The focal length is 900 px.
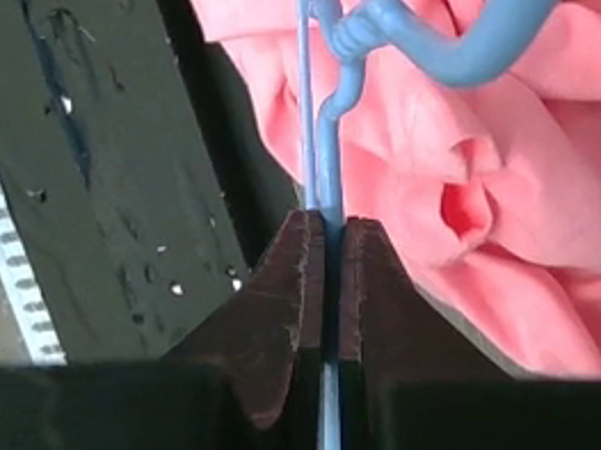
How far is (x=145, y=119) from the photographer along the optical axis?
351 mm

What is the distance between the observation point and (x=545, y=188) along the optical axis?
0.725 ft

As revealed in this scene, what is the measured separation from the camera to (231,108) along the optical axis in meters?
0.342

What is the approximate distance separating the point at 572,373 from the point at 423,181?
8.3 cm

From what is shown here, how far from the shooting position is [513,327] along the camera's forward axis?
0.950 ft

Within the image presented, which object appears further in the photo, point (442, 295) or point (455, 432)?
point (442, 295)

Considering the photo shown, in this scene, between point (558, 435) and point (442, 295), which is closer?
point (558, 435)

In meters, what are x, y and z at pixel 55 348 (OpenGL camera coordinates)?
(-0.107, -0.053, -0.410)

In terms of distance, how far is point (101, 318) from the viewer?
0.391m

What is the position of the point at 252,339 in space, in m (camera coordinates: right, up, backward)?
(-0.005, -0.011, -0.093)

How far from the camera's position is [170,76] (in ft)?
1.113

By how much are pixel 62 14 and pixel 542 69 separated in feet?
0.676

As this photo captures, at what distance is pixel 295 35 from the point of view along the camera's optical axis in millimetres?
270

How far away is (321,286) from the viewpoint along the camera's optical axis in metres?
0.110

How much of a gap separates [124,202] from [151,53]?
0.064 metres

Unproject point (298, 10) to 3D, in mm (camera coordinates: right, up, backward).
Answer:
(-1, 59, -243)

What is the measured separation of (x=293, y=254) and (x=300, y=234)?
10 mm

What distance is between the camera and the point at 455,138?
21.6 cm

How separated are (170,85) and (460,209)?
0.452ft

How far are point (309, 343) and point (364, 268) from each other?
0.025 metres
